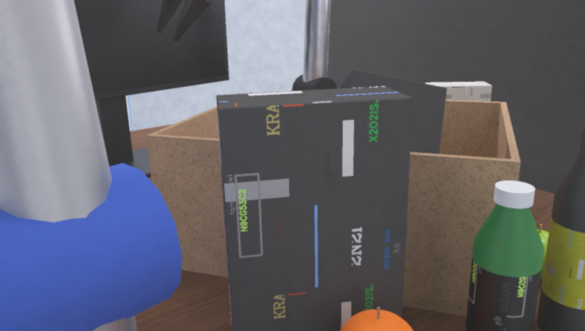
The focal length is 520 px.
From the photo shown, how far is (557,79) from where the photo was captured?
1.106 meters

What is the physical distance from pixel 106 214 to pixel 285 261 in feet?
0.566

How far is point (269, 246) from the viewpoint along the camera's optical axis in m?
0.443

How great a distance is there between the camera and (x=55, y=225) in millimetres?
310

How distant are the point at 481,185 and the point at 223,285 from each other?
309 mm

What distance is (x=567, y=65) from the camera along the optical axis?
3.554 ft

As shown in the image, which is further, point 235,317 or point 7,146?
point 235,317

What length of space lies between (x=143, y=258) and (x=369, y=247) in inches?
8.13

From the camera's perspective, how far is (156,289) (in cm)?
35.7

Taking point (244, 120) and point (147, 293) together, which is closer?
point (147, 293)

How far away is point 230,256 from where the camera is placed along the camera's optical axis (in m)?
0.440

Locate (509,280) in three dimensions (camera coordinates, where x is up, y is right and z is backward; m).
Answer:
(-0.093, 0.175, -0.418)

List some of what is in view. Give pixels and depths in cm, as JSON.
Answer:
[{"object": "bottle", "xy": [506, 263], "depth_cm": 41.5}, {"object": "box", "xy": [314, 205], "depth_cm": 44.0}]

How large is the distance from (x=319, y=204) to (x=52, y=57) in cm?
23.4

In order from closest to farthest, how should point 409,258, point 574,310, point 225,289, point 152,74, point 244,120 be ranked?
point 244,120 → point 574,310 → point 409,258 → point 225,289 → point 152,74

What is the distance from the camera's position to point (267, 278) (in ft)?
1.483

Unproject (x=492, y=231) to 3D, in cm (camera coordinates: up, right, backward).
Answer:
(-5.4, 16.4, -42.4)

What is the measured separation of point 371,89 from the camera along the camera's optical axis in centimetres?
47.2
